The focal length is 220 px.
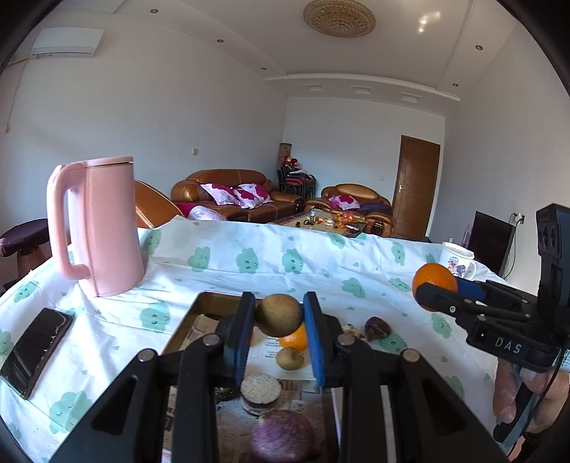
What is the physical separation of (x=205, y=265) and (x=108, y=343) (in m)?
0.248

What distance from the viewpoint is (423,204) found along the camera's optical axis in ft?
11.981

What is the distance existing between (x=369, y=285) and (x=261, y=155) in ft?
13.456

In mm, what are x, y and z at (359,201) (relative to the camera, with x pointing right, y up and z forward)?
(1464, 772, 3732)

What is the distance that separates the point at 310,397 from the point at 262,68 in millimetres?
4352

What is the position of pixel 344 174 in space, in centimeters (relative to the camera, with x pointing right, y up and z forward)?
(136.3, 143.8, 421.3)

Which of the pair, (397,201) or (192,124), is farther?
(397,201)

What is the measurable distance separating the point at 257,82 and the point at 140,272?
4.256 m

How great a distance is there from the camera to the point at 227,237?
45.4 cm

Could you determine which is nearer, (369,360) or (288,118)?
(369,360)

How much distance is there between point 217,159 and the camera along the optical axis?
10.047 ft

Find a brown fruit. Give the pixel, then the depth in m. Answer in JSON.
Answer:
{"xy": [279, 315], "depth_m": 0.110}

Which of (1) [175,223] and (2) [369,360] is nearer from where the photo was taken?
(2) [369,360]

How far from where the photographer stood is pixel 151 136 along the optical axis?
1.977 m

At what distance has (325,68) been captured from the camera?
2787 millimetres

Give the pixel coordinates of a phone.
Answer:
[36,350]

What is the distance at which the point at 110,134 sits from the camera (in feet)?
4.946

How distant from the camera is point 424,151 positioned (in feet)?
11.053

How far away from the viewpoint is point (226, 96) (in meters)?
2.778
